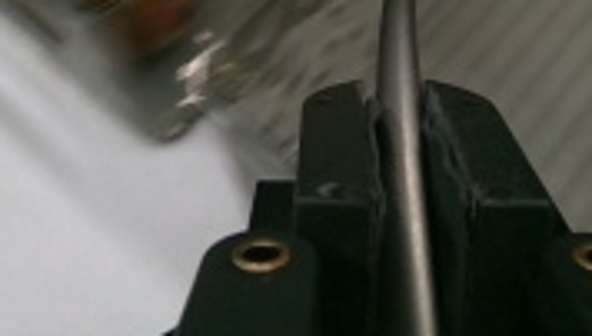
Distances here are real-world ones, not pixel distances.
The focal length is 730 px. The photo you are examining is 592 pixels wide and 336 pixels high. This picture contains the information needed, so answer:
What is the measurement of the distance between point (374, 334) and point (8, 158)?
212 millimetres

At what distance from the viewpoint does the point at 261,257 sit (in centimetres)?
7.3

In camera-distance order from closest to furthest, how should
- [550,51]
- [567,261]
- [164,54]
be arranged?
[567,261]
[164,54]
[550,51]

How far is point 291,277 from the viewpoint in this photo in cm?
6.9

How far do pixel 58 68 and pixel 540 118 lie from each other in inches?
7.01

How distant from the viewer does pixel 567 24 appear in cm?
26.2

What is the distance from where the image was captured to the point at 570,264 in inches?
2.73

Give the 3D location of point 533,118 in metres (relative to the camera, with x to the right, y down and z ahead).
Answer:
(0.082, -0.017, 0.246)

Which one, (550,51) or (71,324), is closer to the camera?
(71,324)

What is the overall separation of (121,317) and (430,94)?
0.505ft

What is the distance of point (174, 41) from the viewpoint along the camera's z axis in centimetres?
22.2

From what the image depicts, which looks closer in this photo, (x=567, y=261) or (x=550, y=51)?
(x=567, y=261)

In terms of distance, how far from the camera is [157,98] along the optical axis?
23.5cm

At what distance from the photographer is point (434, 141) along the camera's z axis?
0.10 m

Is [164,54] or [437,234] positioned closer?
[437,234]

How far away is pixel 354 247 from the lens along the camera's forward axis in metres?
0.08

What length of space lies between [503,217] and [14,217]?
0.21m

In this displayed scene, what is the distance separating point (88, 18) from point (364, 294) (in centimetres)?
14.3

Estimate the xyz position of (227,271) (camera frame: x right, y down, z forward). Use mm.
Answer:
(-6, 10, 71)

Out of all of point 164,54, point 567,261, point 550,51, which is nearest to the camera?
point 567,261

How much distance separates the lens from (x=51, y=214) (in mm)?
248

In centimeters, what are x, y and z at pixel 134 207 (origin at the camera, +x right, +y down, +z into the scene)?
(-5.4, 1.3, 24.6)
